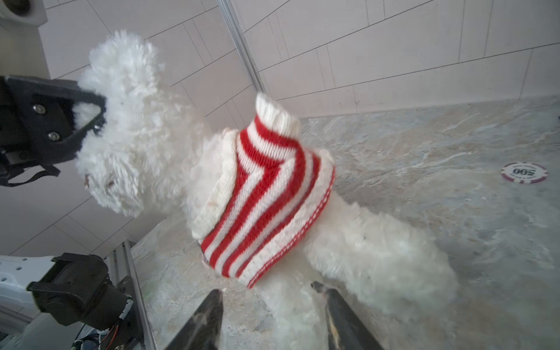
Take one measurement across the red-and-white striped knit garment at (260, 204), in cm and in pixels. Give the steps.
Actual size: about 11.1 cm
Edge pixels: (221, 274), (297, 141)
Size in the image = sqrt((297 - 221)^2 + (274 - 141)^2) = 153 px
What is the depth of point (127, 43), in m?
0.153
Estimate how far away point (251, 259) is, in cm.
14.2
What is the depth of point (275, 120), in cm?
12.8
